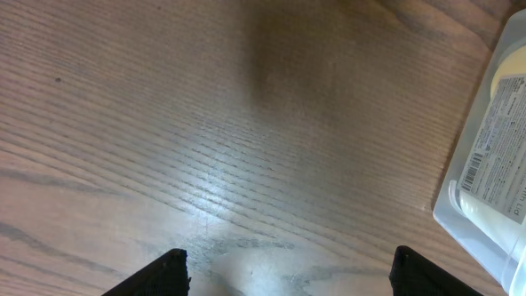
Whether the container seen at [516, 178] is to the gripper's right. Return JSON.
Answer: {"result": true}
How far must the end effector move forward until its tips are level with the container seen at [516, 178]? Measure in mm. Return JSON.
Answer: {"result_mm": 71}
